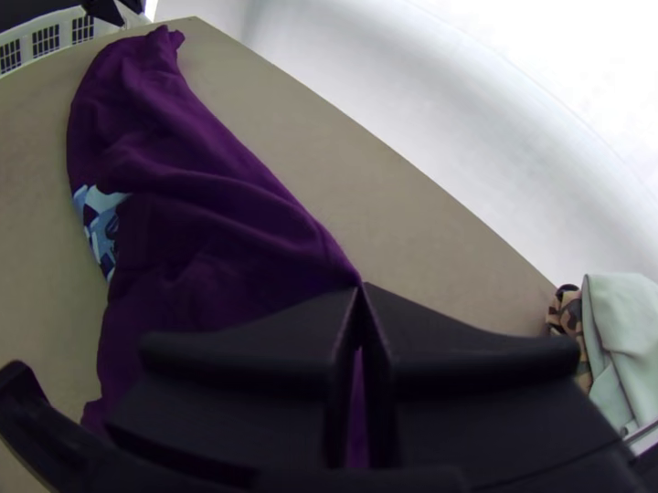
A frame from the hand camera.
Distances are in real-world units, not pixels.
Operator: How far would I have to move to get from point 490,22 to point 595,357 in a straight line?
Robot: 43.8cm or so.
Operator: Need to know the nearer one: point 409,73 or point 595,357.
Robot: Pretty sure it's point 595,357.
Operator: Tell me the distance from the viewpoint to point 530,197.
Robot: It's about 41.8cm away.
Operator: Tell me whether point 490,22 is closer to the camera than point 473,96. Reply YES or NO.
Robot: YES
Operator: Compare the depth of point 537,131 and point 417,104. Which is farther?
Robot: Point 417,104 is the more distant one.
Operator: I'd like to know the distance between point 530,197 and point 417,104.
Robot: Around 23.9cm.
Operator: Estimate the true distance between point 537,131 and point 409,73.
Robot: That's roughly 22.0cm.
